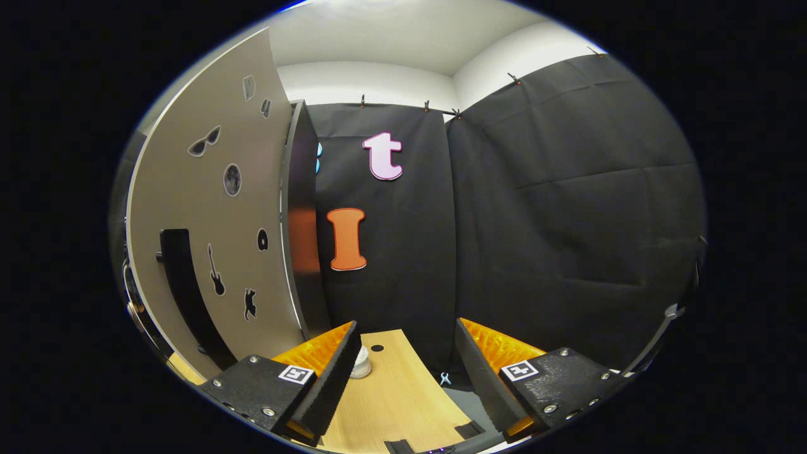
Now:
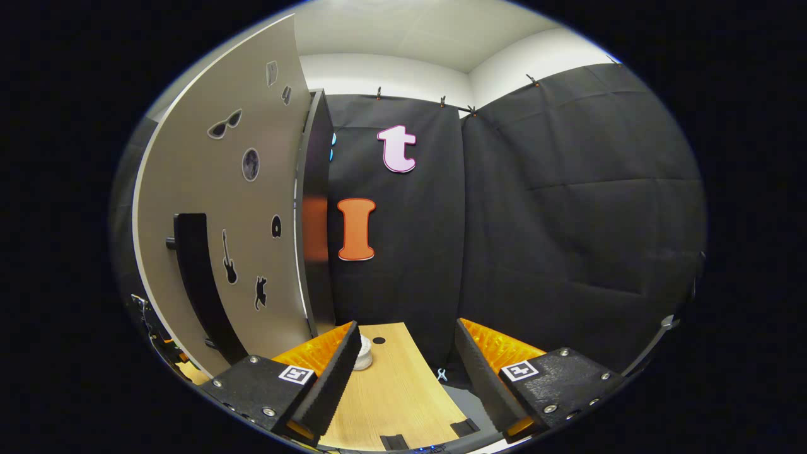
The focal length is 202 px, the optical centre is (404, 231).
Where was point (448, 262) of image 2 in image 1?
[441, 266]
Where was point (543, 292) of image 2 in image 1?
[538, 290]
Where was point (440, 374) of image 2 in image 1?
[443, 378]
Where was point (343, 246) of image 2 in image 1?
[335, 257]
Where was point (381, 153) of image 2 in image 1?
[367, 161]
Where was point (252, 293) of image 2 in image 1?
[241, 305]
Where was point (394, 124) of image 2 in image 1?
[379, 131]
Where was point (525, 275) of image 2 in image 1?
[519, 275]
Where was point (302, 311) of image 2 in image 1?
[296, 321]
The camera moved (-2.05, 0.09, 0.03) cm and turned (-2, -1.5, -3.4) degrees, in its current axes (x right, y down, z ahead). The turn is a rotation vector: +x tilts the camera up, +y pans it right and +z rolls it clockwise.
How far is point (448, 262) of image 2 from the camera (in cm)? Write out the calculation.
Match in image 1: (441, 266)
Lens distortion: small
Without the rotation = (441, 266) rotated by (2, 1.5, 3.4) degrees = (444, 261)
Disparity in x = 444 − 448 = -4 px, too small to triangulate
Depth ≈ 102.3 cm
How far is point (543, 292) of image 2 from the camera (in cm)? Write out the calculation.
Match in image 1: (538, 290)
Lens distortion: too large to triangulate
Depth ≈ 61.0 cm
